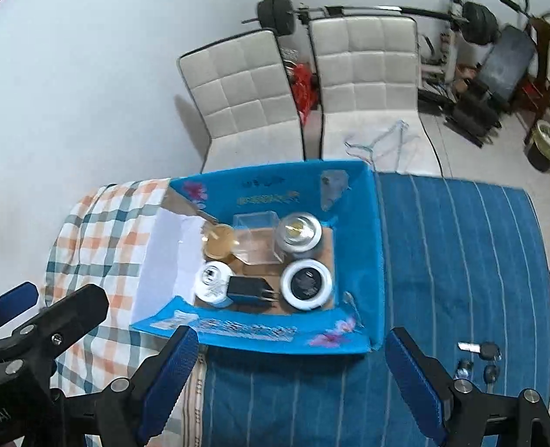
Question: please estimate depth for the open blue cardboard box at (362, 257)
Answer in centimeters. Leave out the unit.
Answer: 32.0

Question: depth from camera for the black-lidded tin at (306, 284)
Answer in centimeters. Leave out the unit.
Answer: 36.9

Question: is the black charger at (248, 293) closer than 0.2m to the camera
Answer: nope

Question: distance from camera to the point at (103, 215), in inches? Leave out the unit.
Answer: 24.1

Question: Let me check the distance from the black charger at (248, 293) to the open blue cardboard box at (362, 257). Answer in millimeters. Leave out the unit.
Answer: 162

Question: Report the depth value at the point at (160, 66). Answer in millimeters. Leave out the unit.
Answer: 957

